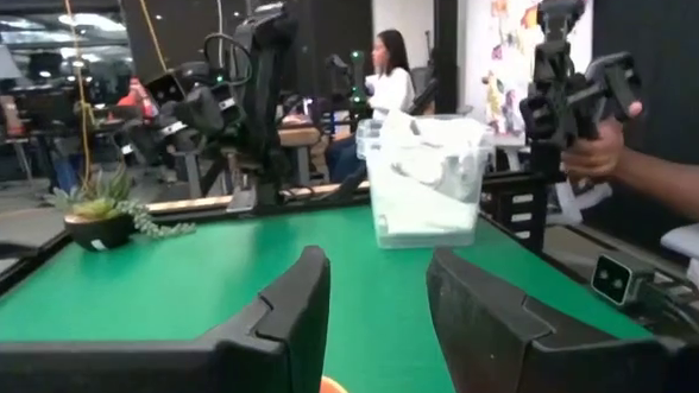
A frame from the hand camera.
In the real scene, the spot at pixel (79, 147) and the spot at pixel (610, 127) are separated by 175.3 inches, point to point.
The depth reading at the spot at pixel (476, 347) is 2.9 inches.
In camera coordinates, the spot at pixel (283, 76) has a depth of 27.8 inches.
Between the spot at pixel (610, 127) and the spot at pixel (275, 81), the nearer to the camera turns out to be the spot at pixel (610, 127).
